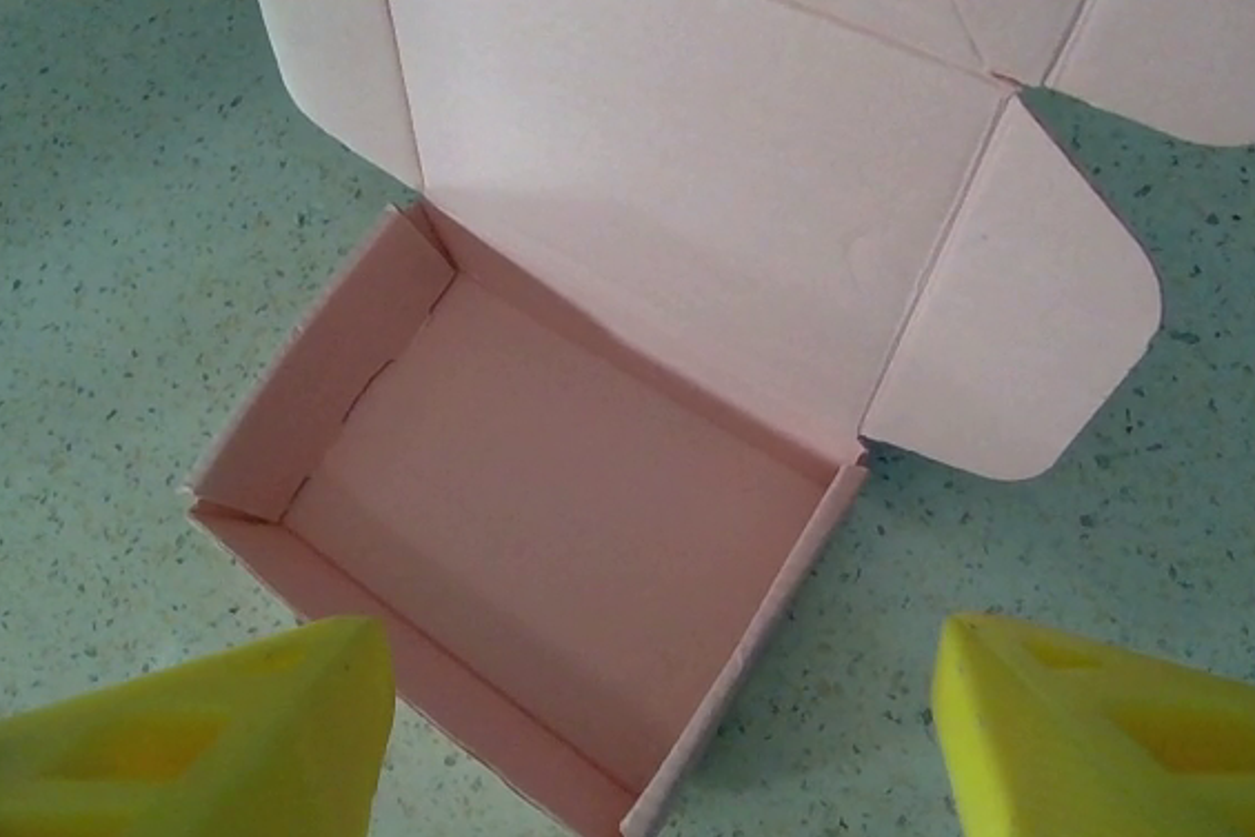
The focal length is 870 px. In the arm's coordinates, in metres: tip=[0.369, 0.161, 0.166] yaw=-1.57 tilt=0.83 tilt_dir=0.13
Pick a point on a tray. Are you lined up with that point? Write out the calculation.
Tray: at (556, 507)
Spot straight below the gripper: (728, 660)
Gap right in the image ~ -0.052 m
Gap up in the image ~ 0.043 m
Image right, in the arm's axes = (cos(yaw), sin(yaw)) = (cos(-1.57), sin(-1.57)) = (0.001, -1.000)
Image up, in the arm's axes = (-sin(yaw), cos(yaw)) = (1.000, 0.001)
Move = gap right * image right + gap up * image up = -0.052 * (0.001, -1.000) + 0.043 * (1.000, 0.001) = (0.043, 0.052) m
New position = tip + move = (0.369, 0.161) + (0.043, 0.052) = (0.412, 0.213) m
Length of the move = sqrt(0.043**2 + 0.052**2) = 0.067 m
Lined up (within 0.02 m)? 0.067 >= 0.02, so no
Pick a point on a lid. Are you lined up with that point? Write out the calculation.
Lid: at (691, 127)
Spot straight below the gripper: (728, 660)
Gap right in the image ~ 0.001 m
Gap up in the image ~ 0.100 m
Image right, in the arm's axes = (cos(yaw), sin(yaw)) = (cos(-1.57), sin(-1.57)) = (0.001, -1.000)
Image up, in the arm's axes = (-sin(yaw), cos(yaw)) = (1.000, 0.001)
Move = gap right * image right + gap up * image up = 0.001 * (0.001, -1.000) + 0.100 * (1.000, 0.001) = (0.100, -0.001) m
New position = tip + move = (0.369, 0.161) + (0.100, -0.001) = (0.469, 0.160) m
Length of the move = sqrt(0.100**2 + (-0.001)**2) = 0.100 m
Lined up (within 0.02 m)? 0.100 >= 0.02, so no
